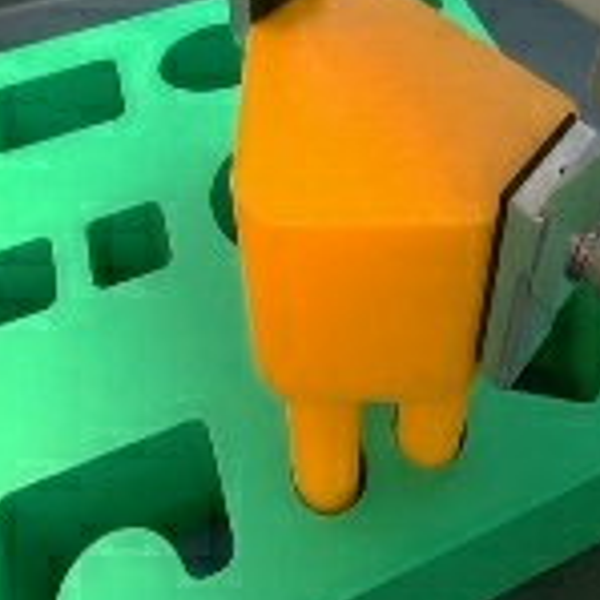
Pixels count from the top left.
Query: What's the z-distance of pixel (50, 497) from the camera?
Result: approximately 0.190 m
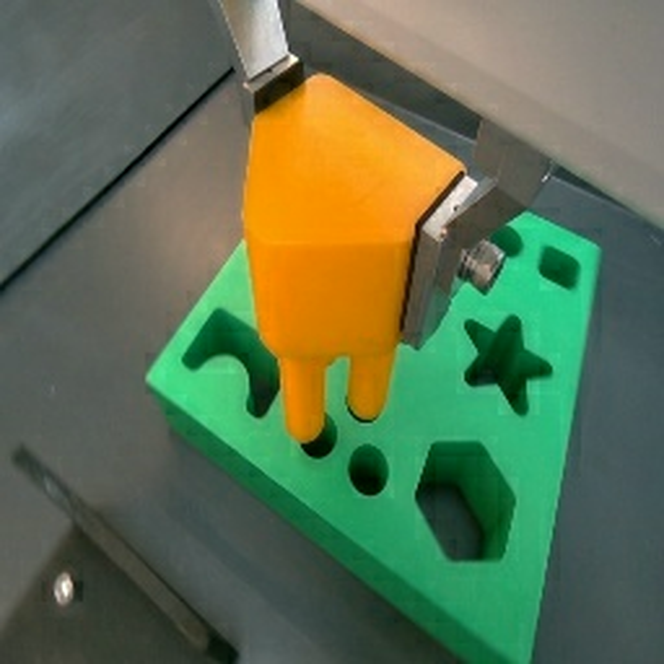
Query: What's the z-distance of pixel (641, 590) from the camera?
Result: approximately 0.242 m
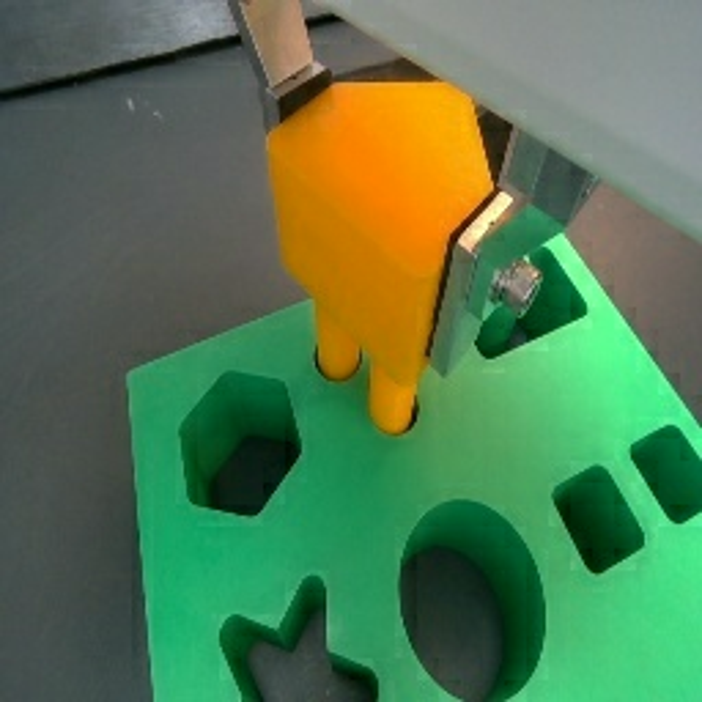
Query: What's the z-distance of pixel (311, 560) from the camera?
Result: approximately 0.162 m
